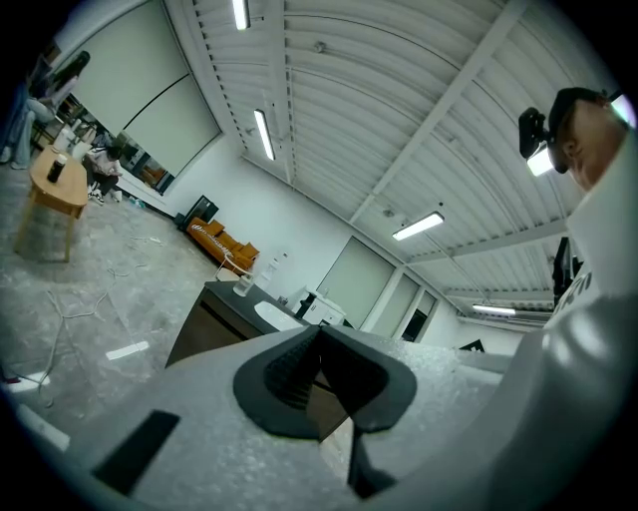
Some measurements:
<question>Estimate depth: the spot at (278, 311).</question>
<answer>I'd say 0.80 metres.</answer>
<question>Need the farther of the spot at (368, 324) and the spot at (374, 210) from the camera.</question>
<answer>The spot at (368, 324), by depth.</answer>
<question>Is the camera more than 8 metres away from the spot at (314, 187)?</question>
<answer>Nope</answer>
